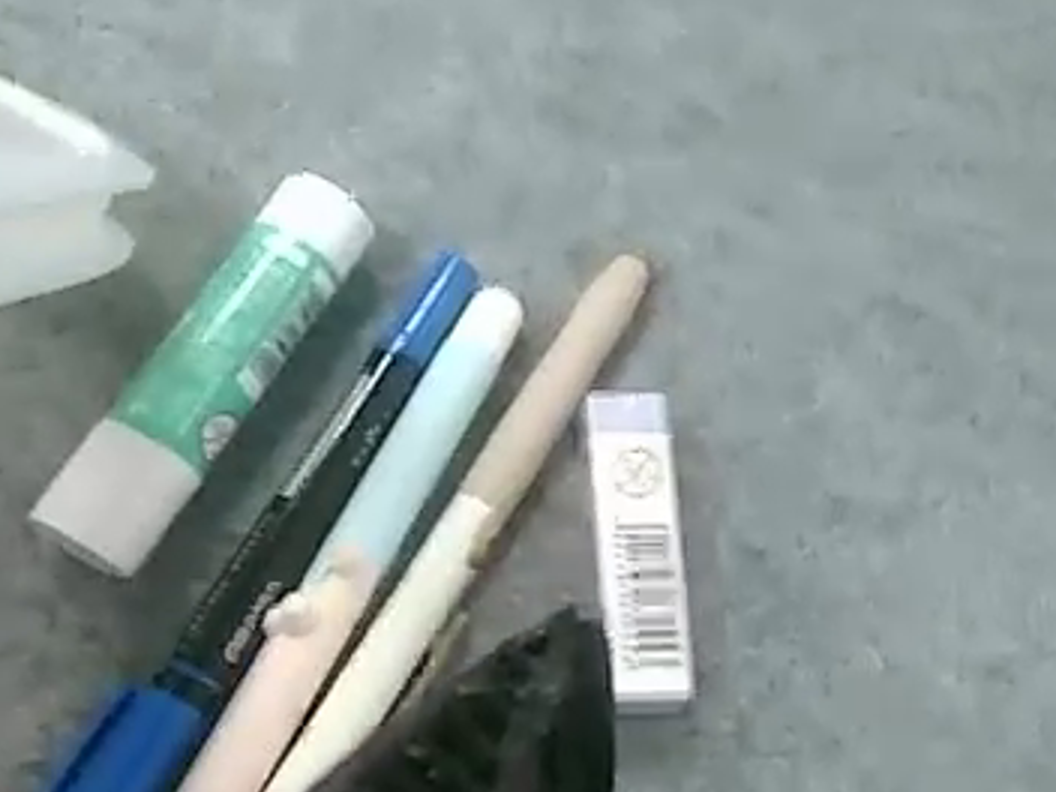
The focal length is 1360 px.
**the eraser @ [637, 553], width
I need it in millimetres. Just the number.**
16

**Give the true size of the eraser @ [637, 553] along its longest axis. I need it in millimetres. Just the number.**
61

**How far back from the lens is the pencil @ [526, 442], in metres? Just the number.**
0.26

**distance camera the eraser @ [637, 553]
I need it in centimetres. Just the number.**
25

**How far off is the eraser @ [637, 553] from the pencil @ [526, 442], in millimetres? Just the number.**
32

